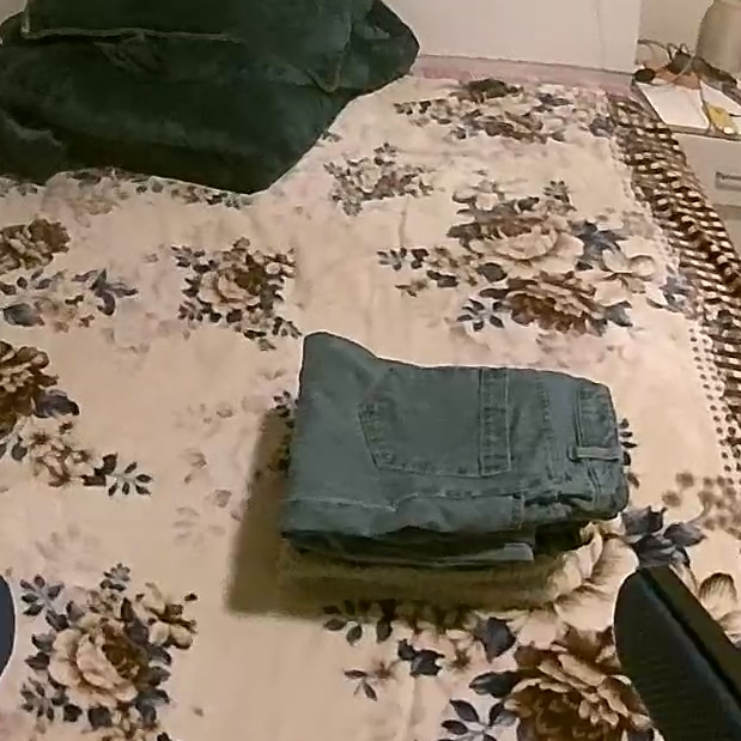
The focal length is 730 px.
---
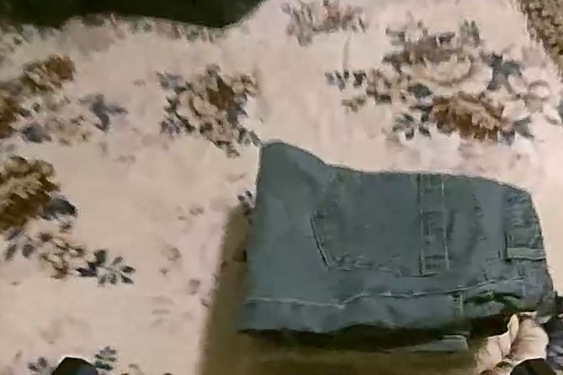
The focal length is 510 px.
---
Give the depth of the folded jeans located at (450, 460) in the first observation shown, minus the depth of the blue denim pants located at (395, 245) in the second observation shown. 4.9 inches
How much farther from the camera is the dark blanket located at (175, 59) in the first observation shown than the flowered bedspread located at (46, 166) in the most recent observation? 18.6 inches
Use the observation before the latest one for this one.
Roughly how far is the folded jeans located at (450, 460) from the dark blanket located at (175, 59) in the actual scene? 35.0 inches
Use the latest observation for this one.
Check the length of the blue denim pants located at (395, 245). 12.2 inches
